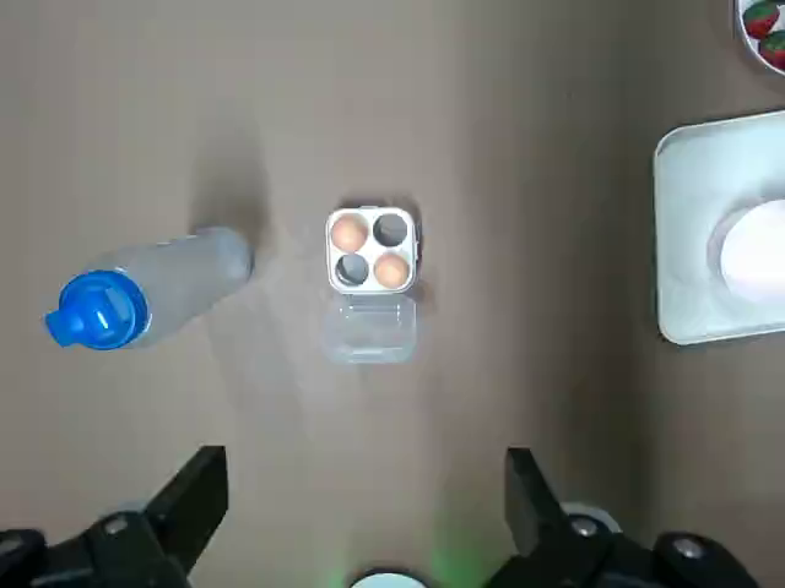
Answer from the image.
Q1. How far forward along the tool axis does the egg carton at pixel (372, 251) sit relative to the gripper's fingertips (centimeters)? Format: JSON
A1. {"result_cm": 42.2}

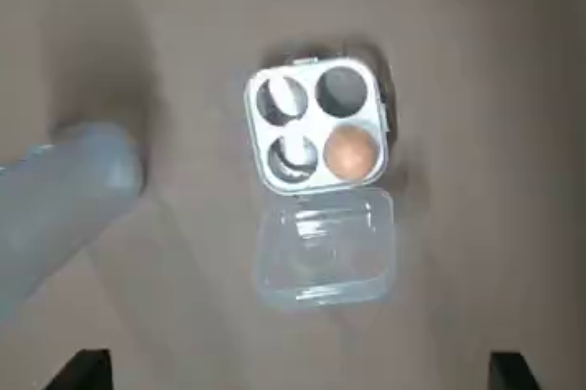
Q2. How far forward along the tool axis does the egg box at pixel (315, 125) sit relative to the gripper's fingertips (centimeters)? Format: JSON
A2. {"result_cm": 35.3}

